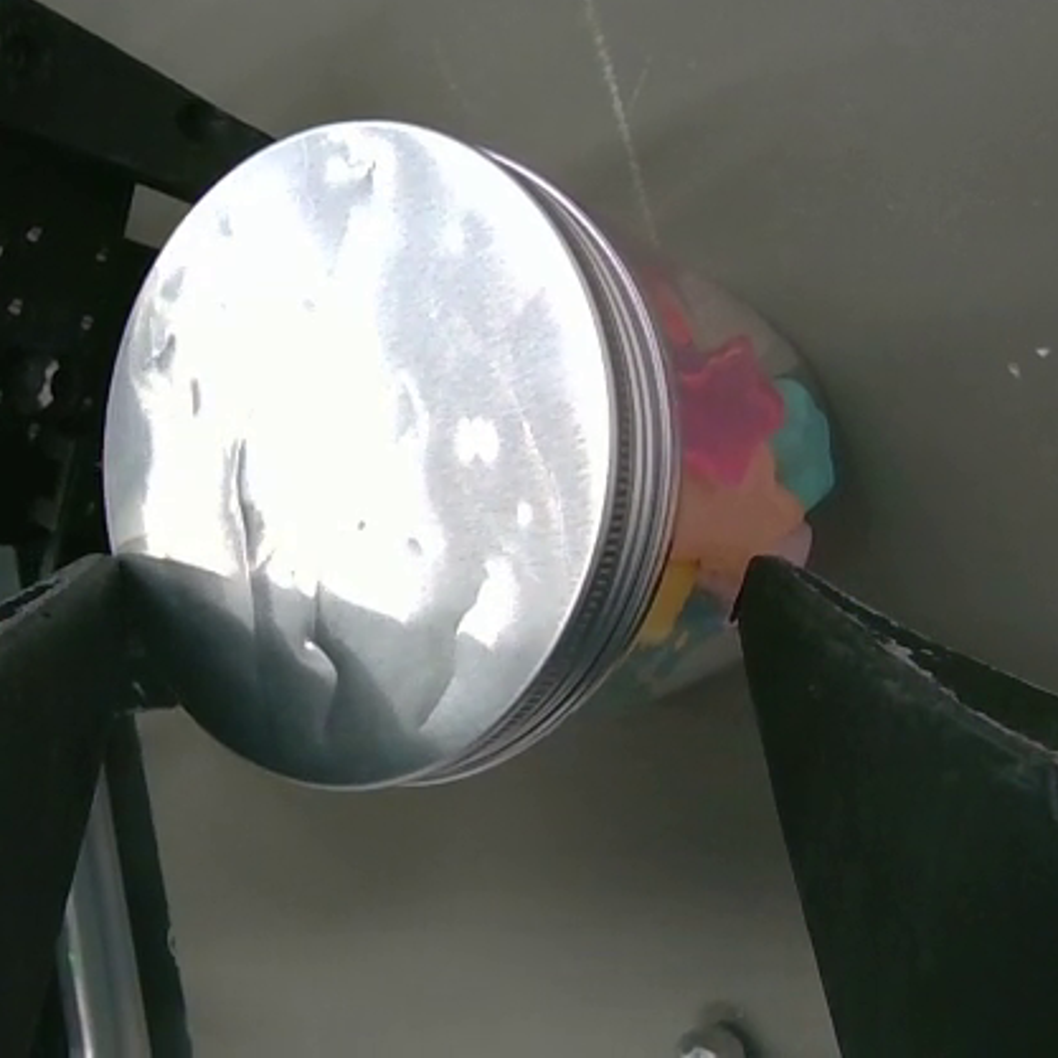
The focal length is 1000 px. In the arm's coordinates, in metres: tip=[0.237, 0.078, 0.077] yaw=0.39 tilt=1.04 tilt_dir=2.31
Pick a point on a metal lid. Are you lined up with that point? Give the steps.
Metal lid: pixel (389, 531)
Going straight down, the gripper lands at: (610, 574)
Error right in the image: about 0.010 m, after correcting for the viewing angle (in raw pixels, the point is left of the landing spot)
Error up in the image: about 0.009 m
Image right, in the arm's axes = (cos(yaw), sin(yaw)) = (cos(0.39), sin(0.39)) = (0.925, 0.380)
Image up, in the arm's axes = (-sin(yaw), cos(yaw)) = (-0.380, 0.925)
Move = error right * image right + error up * image up = 0.010 * (0.925, 0.380) + 0.009 * (-0.380, 0.925) = (0.006, 0.012) m
Goal = tip + move = (0.237, 0.078) + (0.006, 0.012) = (0.243, 0.090) m
Distance to move = sqrt(0.006^2 + 0.012^2) = 0.013 m
Lined up (within 0.02 m)? 0.013 < 0.02, so yes
